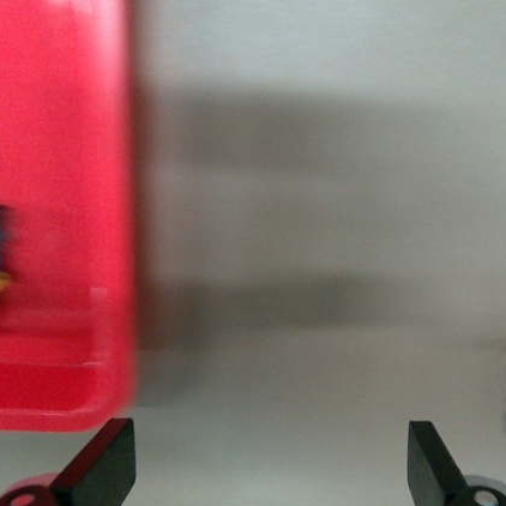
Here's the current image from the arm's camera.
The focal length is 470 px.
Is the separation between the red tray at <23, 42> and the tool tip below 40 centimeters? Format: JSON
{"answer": true}
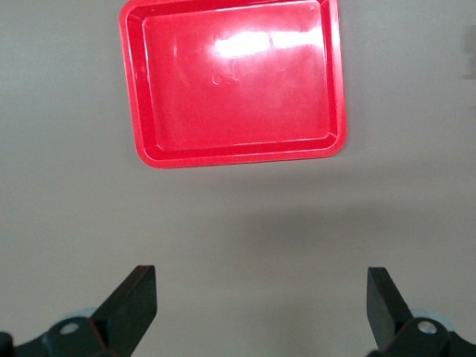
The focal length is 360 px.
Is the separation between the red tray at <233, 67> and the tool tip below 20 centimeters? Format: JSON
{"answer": false}
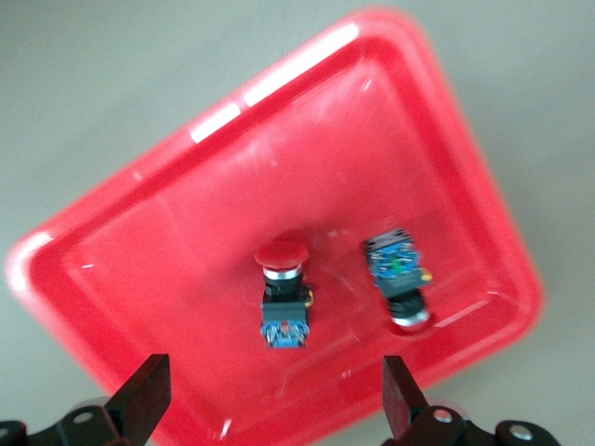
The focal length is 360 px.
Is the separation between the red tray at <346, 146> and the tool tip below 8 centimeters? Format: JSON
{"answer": false}
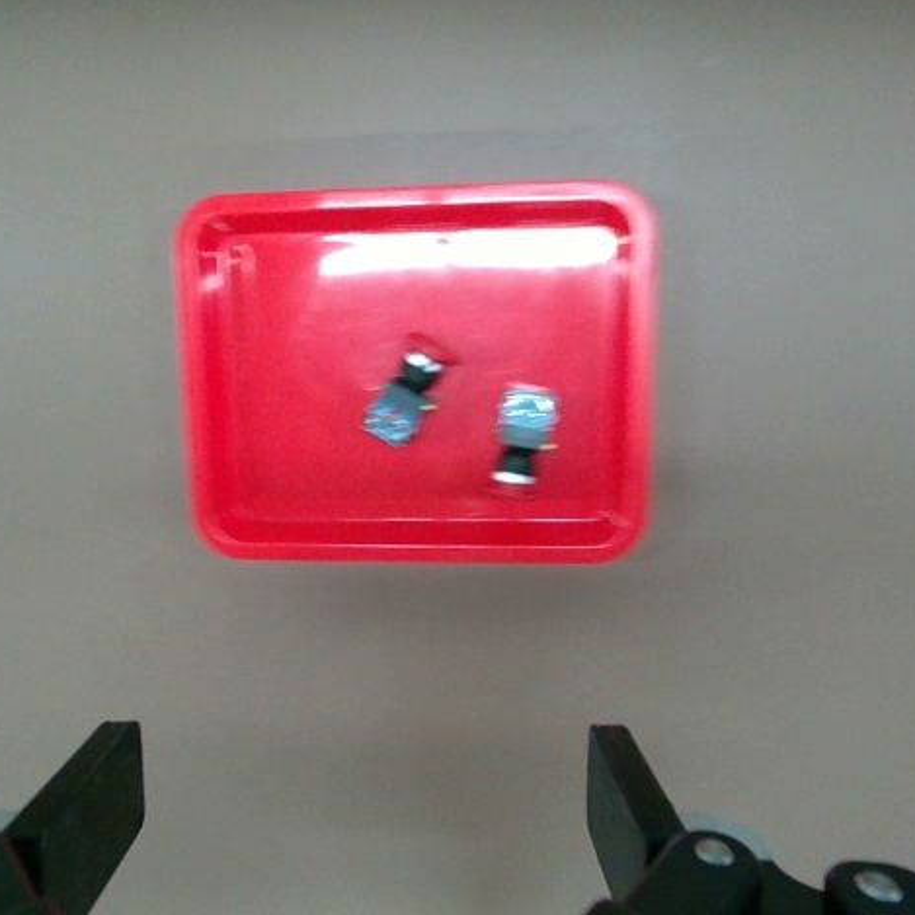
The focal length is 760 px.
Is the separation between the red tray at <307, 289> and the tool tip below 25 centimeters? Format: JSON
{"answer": false}
